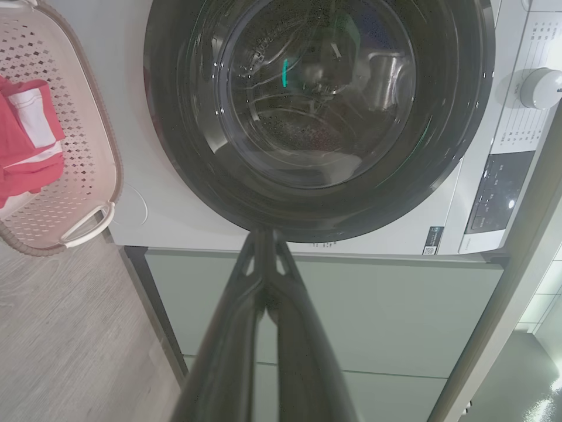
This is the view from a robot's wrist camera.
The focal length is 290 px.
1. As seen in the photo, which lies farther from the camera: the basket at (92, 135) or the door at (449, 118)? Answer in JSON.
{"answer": "basket"}
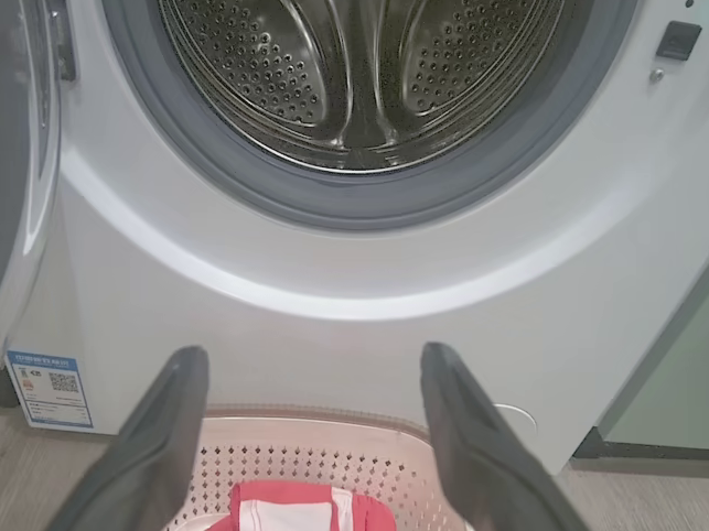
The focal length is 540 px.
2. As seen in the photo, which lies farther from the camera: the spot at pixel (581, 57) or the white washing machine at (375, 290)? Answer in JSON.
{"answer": "white washing machine at (375, 290)"}
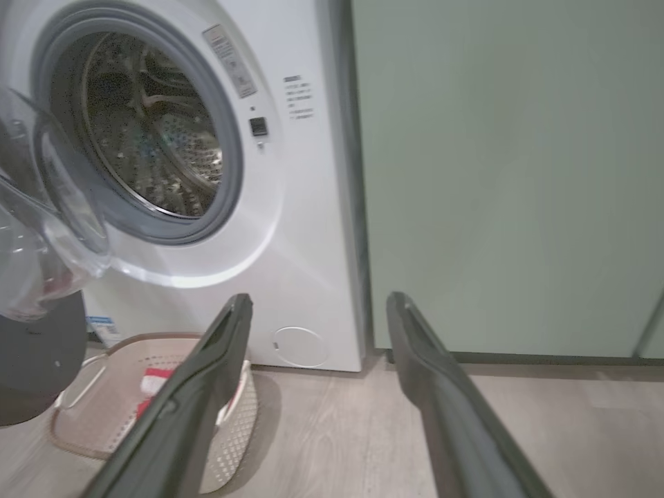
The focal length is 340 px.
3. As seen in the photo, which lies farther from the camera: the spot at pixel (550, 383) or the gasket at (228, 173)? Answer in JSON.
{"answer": "spot at pixel (550, 383)"}
